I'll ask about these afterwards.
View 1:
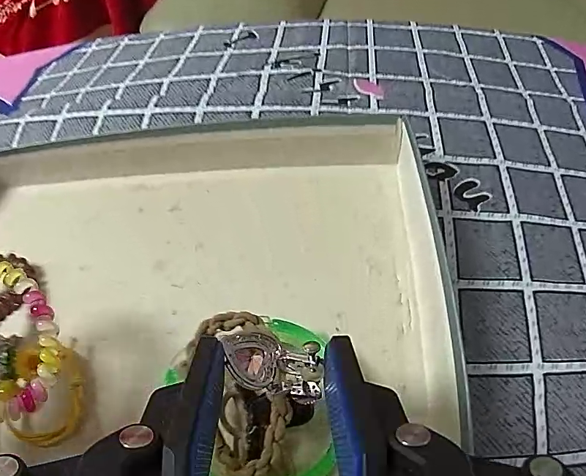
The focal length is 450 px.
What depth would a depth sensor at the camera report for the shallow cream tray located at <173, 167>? About 0.249 m.
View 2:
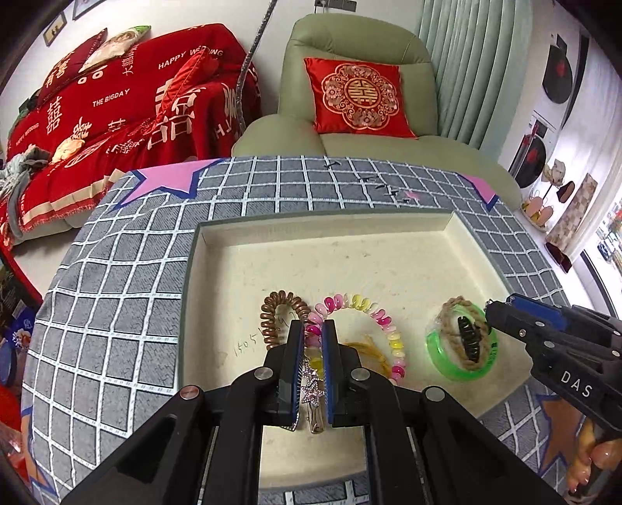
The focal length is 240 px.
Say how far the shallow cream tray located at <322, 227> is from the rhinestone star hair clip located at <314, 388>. Close to 0.146 m.
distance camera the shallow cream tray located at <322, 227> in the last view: It's roughly 0.228 m from the lens.
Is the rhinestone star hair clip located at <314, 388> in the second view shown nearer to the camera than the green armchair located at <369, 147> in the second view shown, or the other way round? The rhinestone star hair clip.
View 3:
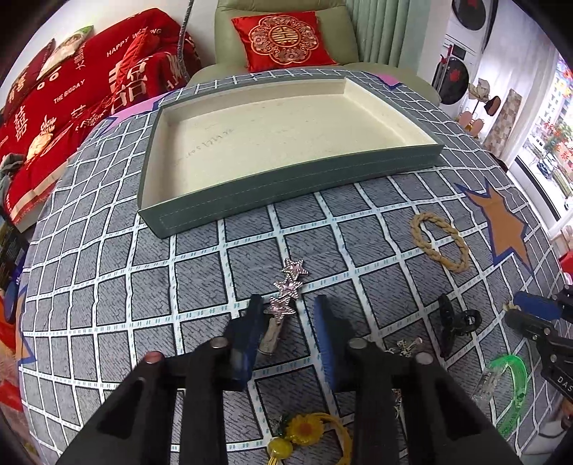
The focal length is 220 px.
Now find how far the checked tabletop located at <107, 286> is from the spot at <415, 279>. Roughly 0.225 m in a straight line.
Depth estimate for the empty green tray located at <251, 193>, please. 0.144 m, roughly.
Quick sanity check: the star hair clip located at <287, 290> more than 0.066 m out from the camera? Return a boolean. True
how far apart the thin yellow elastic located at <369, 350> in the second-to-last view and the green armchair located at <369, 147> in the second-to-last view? They're about 0.685 m apart.
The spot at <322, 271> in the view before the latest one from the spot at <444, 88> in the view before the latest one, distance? Somewhere around 1.285 m.
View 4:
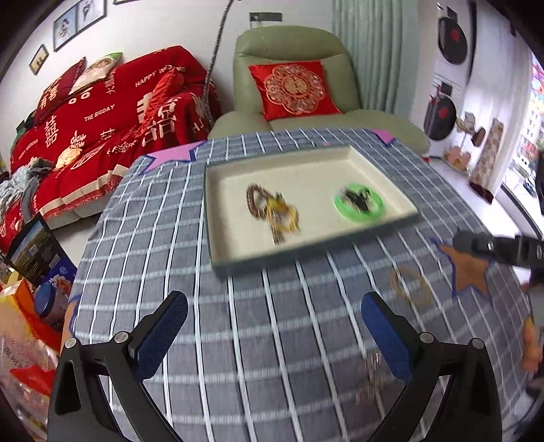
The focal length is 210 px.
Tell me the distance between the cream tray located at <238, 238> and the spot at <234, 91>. approx 1.119 m
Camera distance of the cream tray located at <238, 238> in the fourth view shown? The depth is 0.257 m.
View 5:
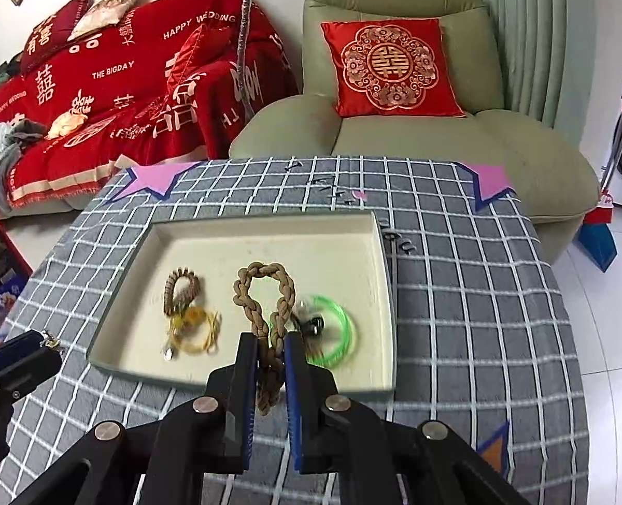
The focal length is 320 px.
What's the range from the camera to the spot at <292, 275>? Around 0.337 m.
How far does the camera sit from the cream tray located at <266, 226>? The camera is 0.373 m from the cream tray located at <266, 226>.
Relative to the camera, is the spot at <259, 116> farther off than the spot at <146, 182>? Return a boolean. True
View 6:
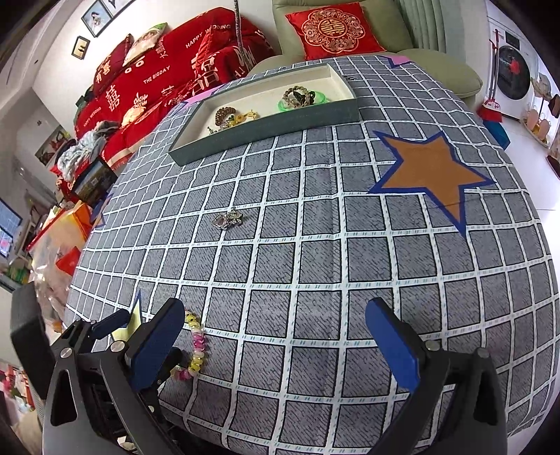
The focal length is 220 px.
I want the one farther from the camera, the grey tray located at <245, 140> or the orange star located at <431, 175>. The grey tray lies farther out.
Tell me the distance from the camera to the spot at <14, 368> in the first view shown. 0.172 m, roughly.
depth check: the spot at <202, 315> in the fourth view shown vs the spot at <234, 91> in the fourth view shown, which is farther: My answer is the spot at <234, 91> in the fourth view shown.
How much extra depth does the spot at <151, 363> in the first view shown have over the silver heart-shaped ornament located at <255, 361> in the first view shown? Around 0.036 m deeper.
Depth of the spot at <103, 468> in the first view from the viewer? About 0.063 m.
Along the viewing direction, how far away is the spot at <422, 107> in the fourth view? Close to 0.895 m.
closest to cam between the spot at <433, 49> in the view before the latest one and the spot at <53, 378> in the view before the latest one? The spot at <53, 378> in the view before the latest one is nearer the lens.
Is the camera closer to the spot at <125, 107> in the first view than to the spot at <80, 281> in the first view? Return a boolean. False
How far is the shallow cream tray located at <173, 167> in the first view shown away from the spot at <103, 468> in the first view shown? Straight line: 0.205 m.
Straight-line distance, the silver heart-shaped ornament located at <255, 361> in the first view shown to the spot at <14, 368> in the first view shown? Roughly 0.119 m in a straight line.
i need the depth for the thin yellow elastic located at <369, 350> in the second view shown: Estimated at 0.161 m.
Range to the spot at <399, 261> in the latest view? Around 0.141 m.
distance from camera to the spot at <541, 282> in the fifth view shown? About 0.300 m from the camera.
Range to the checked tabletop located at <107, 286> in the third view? Close to 0.125 m.
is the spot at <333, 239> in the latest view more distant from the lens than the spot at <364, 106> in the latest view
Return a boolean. False
